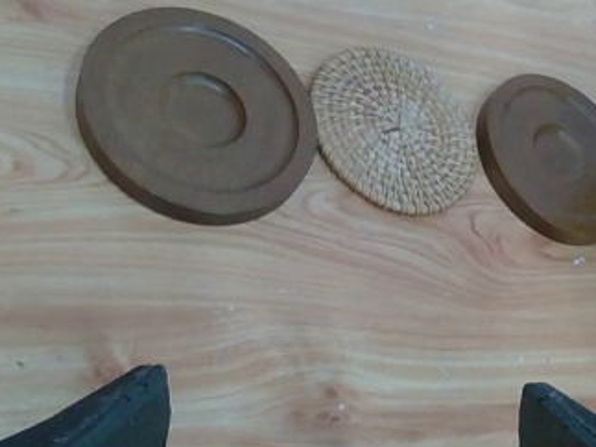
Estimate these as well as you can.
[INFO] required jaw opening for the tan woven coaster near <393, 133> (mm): 97
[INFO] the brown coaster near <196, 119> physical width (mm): 107
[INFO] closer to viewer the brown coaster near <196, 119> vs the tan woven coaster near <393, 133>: brown coaster
